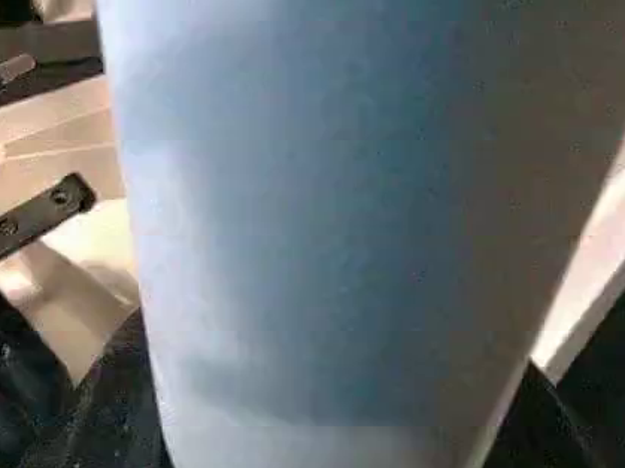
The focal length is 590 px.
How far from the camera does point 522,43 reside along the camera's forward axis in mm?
41

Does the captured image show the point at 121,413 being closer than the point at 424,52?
No

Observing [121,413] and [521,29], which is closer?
[521,29]

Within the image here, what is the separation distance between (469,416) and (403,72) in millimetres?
37

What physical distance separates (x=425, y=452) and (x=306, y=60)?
41mm

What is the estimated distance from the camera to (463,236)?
0.05 m

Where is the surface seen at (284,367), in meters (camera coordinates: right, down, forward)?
(-0.003, 0.012, 0.053)

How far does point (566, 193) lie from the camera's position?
49 millimetres

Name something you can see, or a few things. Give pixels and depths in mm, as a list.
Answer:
- leg (349, 225): 47 mm

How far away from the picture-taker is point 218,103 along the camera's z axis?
0.04 meters

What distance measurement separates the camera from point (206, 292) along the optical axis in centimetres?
5.2

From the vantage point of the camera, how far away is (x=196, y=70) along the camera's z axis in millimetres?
44

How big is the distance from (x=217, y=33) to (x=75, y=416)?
4.8cm

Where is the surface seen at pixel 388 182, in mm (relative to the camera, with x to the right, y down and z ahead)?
(6, -4, 45)

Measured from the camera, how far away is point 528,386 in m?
0.08

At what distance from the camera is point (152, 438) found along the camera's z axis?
0.07m

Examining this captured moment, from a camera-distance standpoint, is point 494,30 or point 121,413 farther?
point 121,413
